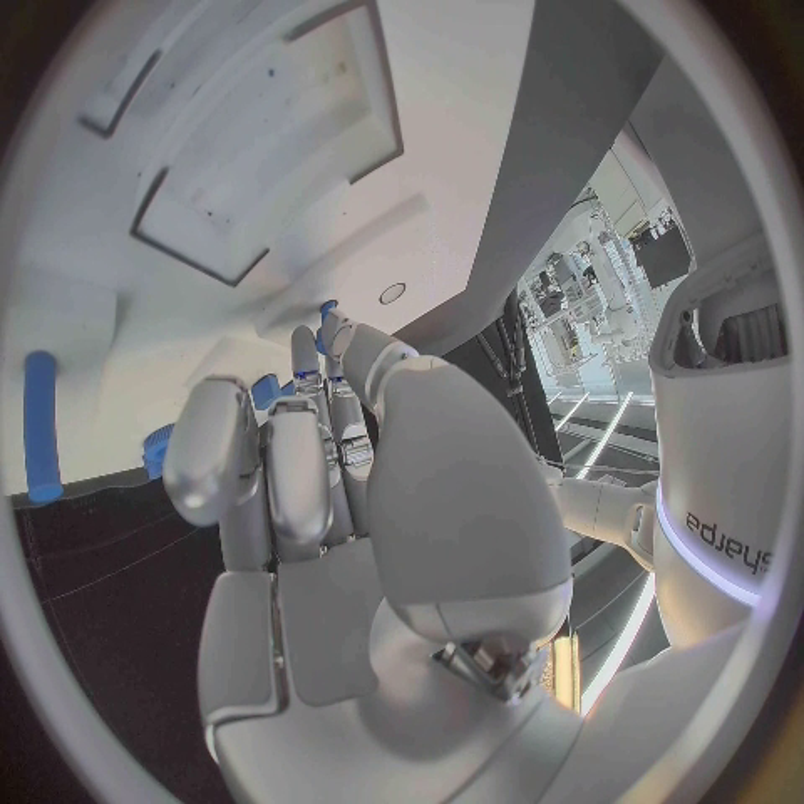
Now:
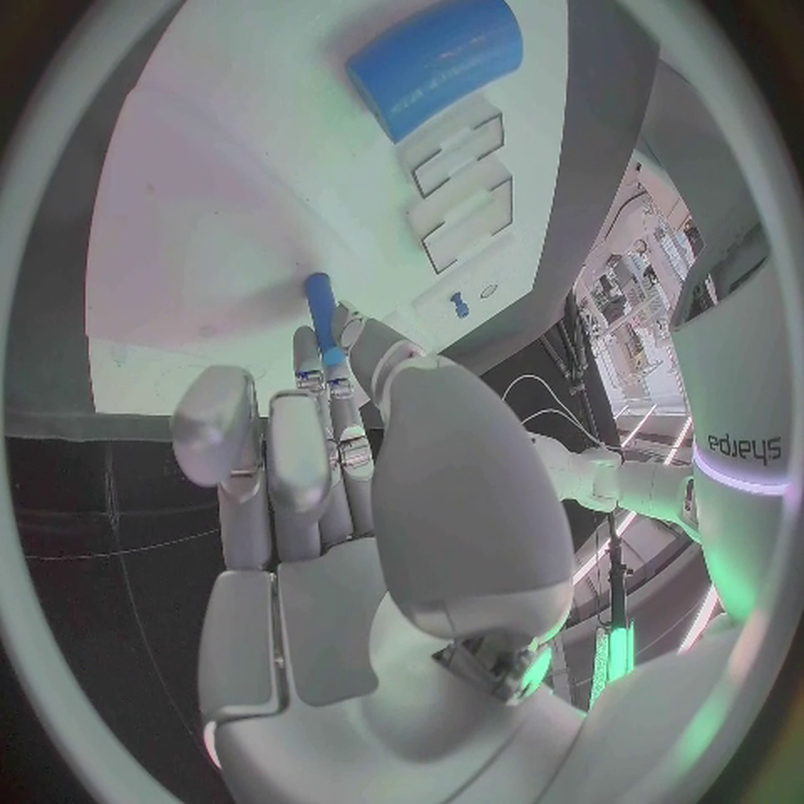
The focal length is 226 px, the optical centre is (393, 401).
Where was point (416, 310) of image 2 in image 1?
[265, 334]
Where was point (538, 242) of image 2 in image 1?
[480, 220]
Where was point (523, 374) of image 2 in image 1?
hidden
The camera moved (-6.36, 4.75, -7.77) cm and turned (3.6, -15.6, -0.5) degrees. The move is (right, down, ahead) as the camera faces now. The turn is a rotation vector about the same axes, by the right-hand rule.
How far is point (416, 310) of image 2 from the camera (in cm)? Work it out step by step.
In image 1: (265, 334)
Lens distortion: too large to triangulate
Depth by eye: about 21.7 cm
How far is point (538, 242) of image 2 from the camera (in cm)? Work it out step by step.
In image 1: (480, 220)
Lens distortion: too large to triangulate
Depth by eye: about 19.3 cm
